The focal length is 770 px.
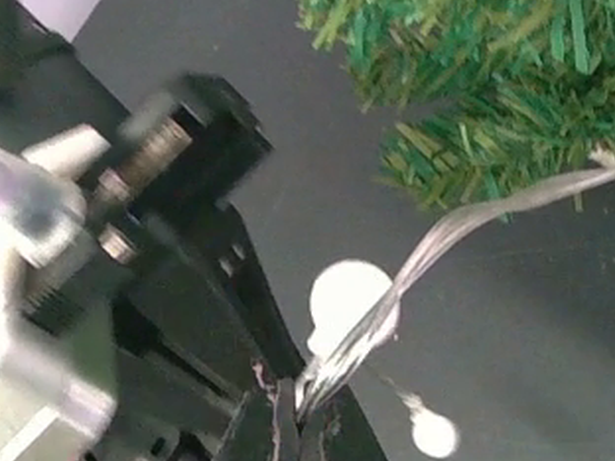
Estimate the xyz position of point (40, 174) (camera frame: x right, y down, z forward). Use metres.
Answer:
(-0.043, -0.009, 0.123)

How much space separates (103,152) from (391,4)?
0.295ft

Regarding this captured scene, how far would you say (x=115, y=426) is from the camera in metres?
0.461

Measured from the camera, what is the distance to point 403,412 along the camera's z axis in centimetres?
38.4

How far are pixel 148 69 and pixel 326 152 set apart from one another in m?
0.194

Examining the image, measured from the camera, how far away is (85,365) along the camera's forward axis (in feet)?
0.415

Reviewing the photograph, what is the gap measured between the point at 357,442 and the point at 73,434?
6.5 centimetres

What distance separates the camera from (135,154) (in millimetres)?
175

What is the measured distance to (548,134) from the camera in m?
0.213

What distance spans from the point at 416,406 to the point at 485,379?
1.35 inches

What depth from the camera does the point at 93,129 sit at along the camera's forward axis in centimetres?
18.7

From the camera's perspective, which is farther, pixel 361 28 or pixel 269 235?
pixel 269 235

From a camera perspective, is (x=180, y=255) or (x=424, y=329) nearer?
(x=180, y=255)

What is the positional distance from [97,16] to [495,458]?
19.02 inches

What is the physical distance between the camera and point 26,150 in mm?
180

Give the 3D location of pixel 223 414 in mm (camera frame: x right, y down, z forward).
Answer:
(-21, 45, 194)

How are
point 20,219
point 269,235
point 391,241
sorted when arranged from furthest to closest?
point 269,235
point 391,241
point 20,219

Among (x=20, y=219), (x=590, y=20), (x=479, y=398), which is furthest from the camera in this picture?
(x=479, y=398)

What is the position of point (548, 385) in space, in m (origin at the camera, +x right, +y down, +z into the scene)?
(0.106, 0.068, 0.353)

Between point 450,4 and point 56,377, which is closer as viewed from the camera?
point 56,377

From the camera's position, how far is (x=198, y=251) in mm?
187

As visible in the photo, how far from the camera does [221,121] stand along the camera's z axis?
0.181 metres

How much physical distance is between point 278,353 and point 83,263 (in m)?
0.106
